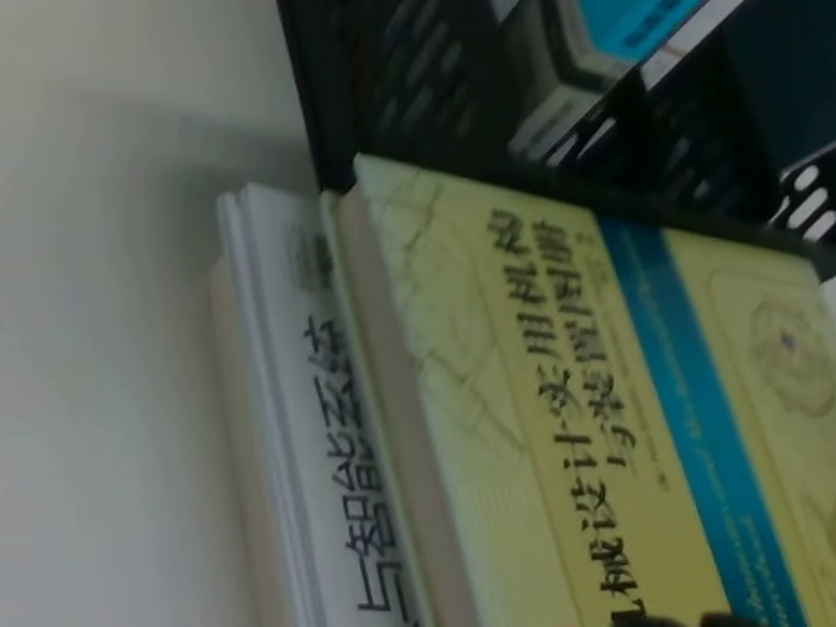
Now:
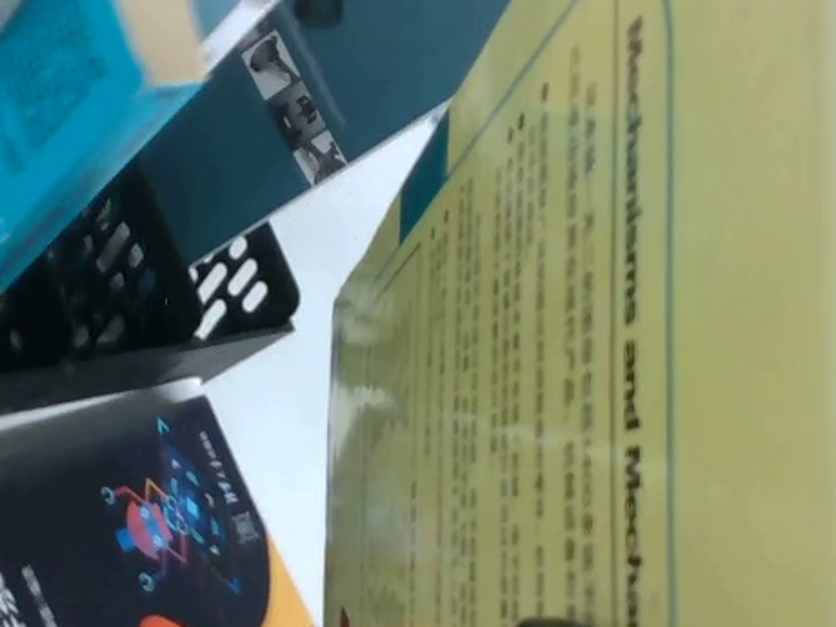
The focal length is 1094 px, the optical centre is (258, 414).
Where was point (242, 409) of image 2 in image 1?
hidden
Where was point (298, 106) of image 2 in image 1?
out of view
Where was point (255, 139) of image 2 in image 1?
out of view
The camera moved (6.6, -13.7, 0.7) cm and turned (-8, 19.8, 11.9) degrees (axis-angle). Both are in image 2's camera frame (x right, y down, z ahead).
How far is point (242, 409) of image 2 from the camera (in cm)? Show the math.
In image 1: hidden, so can't triangulate
Estimated depth ≈ 66.2 cm
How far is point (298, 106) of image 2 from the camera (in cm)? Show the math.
In image 1: out of view, so can't triangulate
Estimated depth ≈ 49.6 cm
